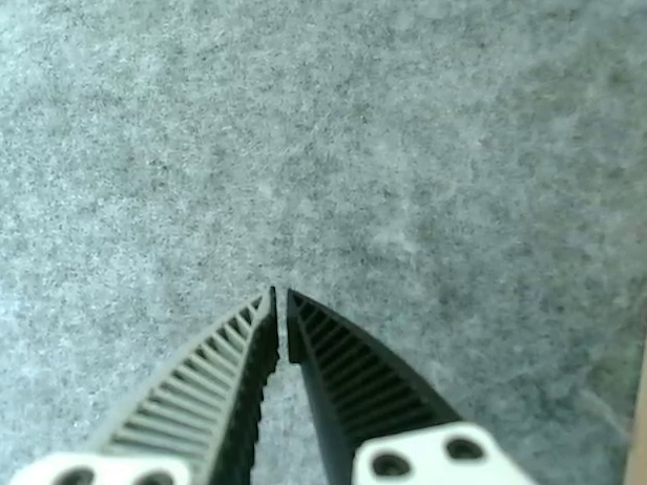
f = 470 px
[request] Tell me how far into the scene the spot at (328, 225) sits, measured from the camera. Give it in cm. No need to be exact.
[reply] Approximately 16 centimetres
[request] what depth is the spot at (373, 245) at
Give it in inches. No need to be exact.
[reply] Approximately 6 inches
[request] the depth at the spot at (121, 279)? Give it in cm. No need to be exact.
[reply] Approximately 17 centimetres
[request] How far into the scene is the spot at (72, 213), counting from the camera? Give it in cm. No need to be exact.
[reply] Approximately 18 centimetres
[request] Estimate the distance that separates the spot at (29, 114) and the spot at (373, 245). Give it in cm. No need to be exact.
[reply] Approximately 14 centimetres
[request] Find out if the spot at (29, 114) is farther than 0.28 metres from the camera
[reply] No
